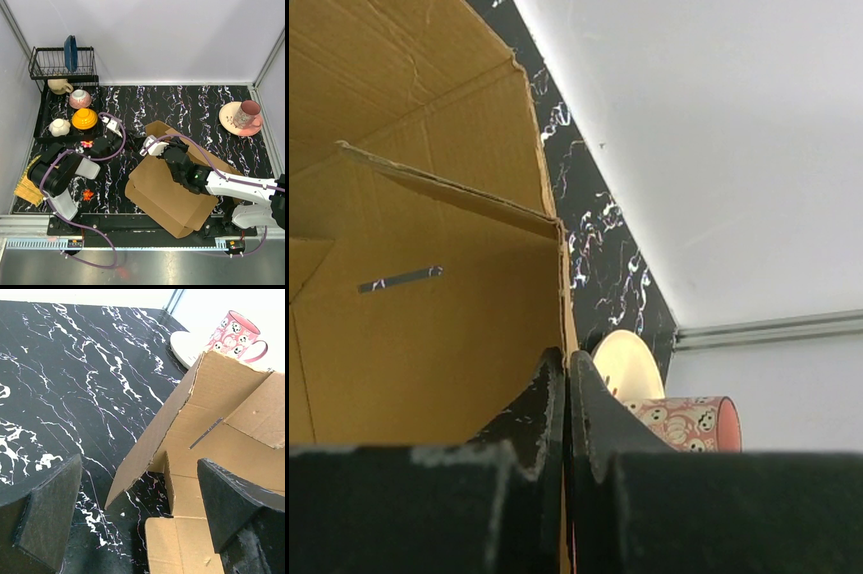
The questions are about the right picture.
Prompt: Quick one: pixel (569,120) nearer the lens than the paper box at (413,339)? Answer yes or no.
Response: No

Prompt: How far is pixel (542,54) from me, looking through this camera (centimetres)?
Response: 55.3 cm

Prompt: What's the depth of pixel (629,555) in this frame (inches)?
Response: 1.2 in

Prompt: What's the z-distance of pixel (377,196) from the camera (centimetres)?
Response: 22.2 cm

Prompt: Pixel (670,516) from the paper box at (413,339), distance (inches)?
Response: 8.0 in

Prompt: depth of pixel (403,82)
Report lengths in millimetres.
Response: 185 mm

